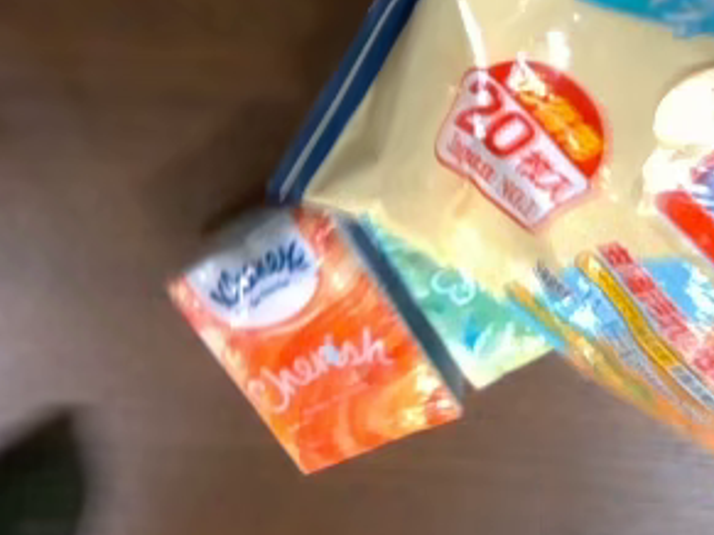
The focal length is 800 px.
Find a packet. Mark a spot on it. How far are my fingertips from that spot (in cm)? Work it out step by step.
Where the fingertips would meet: pixel (450, 443), depth ~ 9.5 cm
Packet: pixel (285, 298), depth ~ 20.6 cm
Ahead = object depth - fingertip depth = 20.6 - 9.5 = 11.1 cm
Right of the fingertips ~ -4.4 cm
Down from the fingertips ~ 0.2 cm
Straight-line distance = sqrt(ahead**2 + right**2 + down**2) = sqrt(11.1**2 + (-4.4)**2 + 0.2**2) = 11.9 cm
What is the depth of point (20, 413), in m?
0.255
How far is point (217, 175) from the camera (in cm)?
22.3
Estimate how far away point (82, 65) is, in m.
0.211
